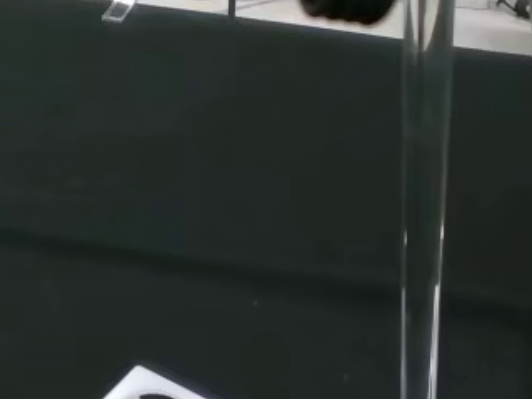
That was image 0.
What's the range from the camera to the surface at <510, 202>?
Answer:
Close to 0.696 m.
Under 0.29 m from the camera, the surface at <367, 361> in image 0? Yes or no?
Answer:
no
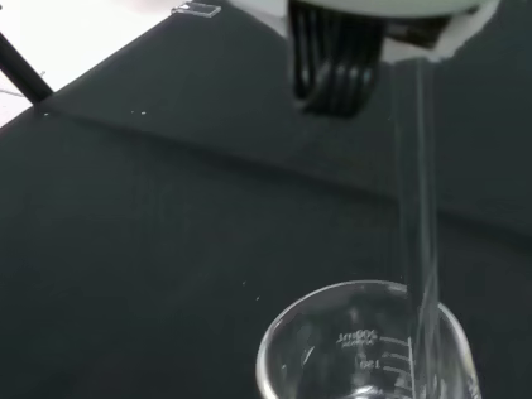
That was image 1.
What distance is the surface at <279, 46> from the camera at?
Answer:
Around 0.631 m.
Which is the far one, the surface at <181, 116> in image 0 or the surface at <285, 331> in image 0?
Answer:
The surface at <181, 116> in image 0, I'd say.
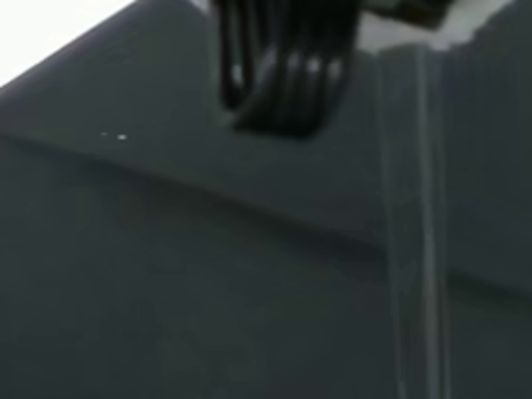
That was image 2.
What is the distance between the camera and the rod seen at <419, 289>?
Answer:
Roughly 0.459 m from the viewpoint.
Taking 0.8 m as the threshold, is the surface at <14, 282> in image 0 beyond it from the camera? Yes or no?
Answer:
no
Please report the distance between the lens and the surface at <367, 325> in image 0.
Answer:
Looks like 0.589 m.
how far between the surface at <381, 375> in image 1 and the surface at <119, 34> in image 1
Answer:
Roughly 2.189 m.
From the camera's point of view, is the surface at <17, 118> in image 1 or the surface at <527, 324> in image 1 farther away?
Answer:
That would be the surface at <17, 118> in image 1.
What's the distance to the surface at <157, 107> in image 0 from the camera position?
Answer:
Its depth is about 0.763 m.
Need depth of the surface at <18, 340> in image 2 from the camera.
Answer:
It's roughly 0.461 m from the lens.
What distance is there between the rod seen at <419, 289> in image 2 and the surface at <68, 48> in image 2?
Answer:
Looks like 0.287 m.
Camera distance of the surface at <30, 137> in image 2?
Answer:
The depth is 0.588 m.
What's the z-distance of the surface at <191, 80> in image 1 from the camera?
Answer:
0.608 m or so.
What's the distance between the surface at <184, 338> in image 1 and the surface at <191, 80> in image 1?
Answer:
Somewhere around 0.271 m.
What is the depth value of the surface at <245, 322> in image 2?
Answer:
Approximately 0.459 m.
